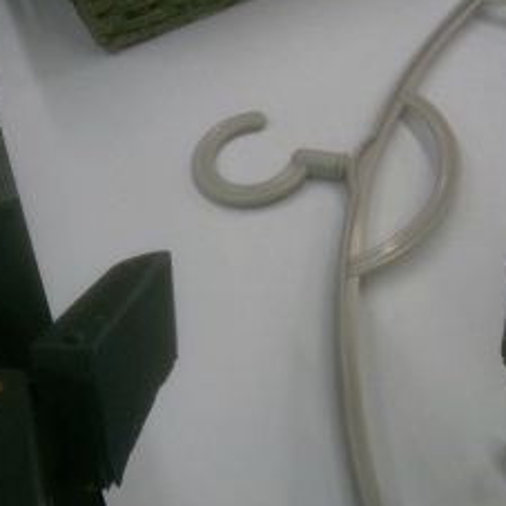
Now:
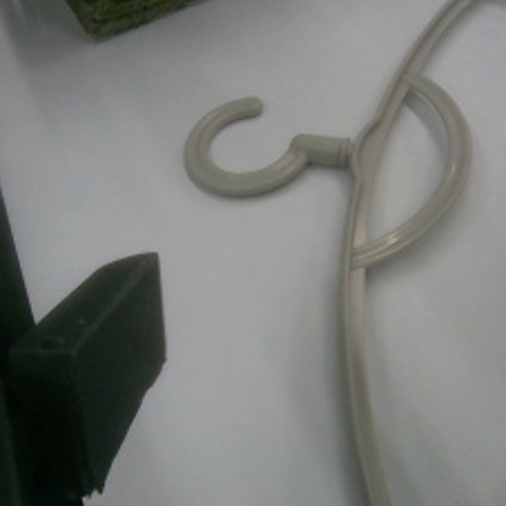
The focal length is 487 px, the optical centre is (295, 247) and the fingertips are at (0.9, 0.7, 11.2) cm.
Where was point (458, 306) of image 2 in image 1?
[446, 311]
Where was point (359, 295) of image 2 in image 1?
[354, 301]
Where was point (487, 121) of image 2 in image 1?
[476, 137]
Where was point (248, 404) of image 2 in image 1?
[250, 402]
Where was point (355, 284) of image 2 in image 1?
[350, 291]
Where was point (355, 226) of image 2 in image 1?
[351, 236]
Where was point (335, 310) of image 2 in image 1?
[332, 316]
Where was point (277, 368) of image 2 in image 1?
[277, 369]
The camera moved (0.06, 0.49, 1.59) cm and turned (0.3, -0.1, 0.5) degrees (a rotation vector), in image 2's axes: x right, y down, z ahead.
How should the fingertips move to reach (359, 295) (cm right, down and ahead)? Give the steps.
In image 1: (354, 301)
Lens distortion: small
With the camera's turn undone = (354, 301) rotated by (-0.3, 0.1, -0.5) degrees = (355, 303)
Parallax in y = 303 - 295 = 8 px, too small to triangulate
Depth by eye: about 18.9 cm
Right of the camera = (x - centre x) * depth / focal length = (359 - 295) * 18.9 / 487 = 2.5 cm
Down from the camera = (y - centre y) * depth / focal length = (295 - 247) * 18.9 / 487 = 1.9 cm
Offset = (right, down, depth) - fingertips = (2.5, 1.9, 18.9) - (0.9, 0.7, 11.2) = (1.6, 1.2, 7.7) cm
Between the fingers? no
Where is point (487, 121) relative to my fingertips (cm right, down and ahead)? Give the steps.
In image 1: (476, 137)
Lens distortion: small
With the camera's turn undone = (476, 137) rotated by (-0.3, 0.1, -0.5) degrees = (476, 138)
Parallax in y = 138 - 121 = 17 px
Pixels from centre = 138 - 247 = -109 px
Depth = (focal length * move down - pixels from centre * move ahead) / parallax = (487 * 0.49 - (-109) * 1.59) / 17 = (238.63 - (-173.31)) / 17 = 411.94 / 17 = 24.2 cm
Right of the camera = (x - centre x) * depth / focal length = (487 - 295) * 24.2 / 487 = 9.5 cm
Down from the camera = (y - centre y) * depth / focal length = (121 - 247) * 24.2 / 487 = -6.3 cm
Offset = (right, down, depth) - fingertips = (9.5, -6.3, 24.2) - (0.9, 0.7, 11.2) = (8.6, -7.0, 13.0) cm
Between the fingers? no
